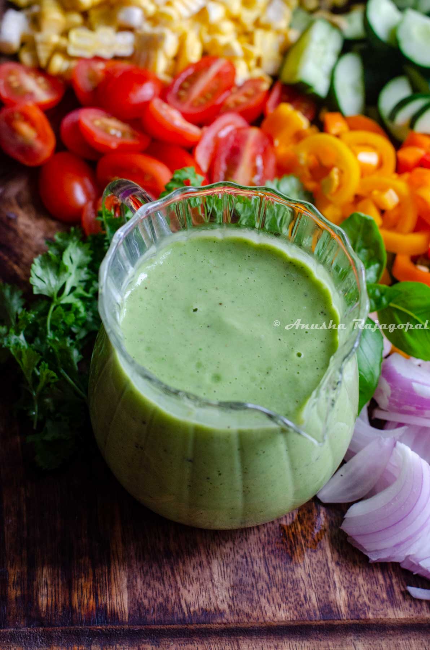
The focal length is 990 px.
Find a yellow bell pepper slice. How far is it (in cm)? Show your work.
Position in the image: (329, 160)
Opposite edges: (306, 138), (353, 195)
Size in the image = sqrt((353 - 306)**2 + (195 - 138)**2) = 74 px
Actual size ~ 2.8 cm
Distance from the camera = focal length * actual size / size in the image = 990 * 2.8 / 74 = 37.5 cm
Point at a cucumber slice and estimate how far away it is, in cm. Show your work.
Position in the image: (313, 58)
Opposite edges: (301, 84), (329, 22)
Size in the image = sqrt((329 - 301)**2 + (84 - 22)**2) = 68 px
Actual size ~ 2.7 cm
Distance from the camera = focal length * actual size / size in the image = 990 * 2.7 / 68 = 39.3 cm
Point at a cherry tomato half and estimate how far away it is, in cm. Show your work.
Position in the image: (134, 171)
Opposite edges: (97, 164), (171, 177)
Size in the image = sqrt((171 - 97)**2 + (177 - 164)**2) = 75 px
Actual size ~ 2.8 cm
Distance from the camera = focal length * actual size / size in the image = 990 * 2.8 / 75 = 37.0 cm
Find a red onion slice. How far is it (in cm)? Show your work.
Position in the image: (358, 473)
Opposite edges: (323, 502), (395, 439)
Size in the image = sqrt((395 - 323)**2 + (502 - 439)**2) = 96 px
Actual size ~ 3.0 cm
Distance from the camera = focal length * actual size / size in the image = 990 * 3.0 / 96 = 30.9 cm
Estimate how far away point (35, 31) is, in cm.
39.0
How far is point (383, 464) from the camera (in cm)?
31.0
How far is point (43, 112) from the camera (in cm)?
38.8
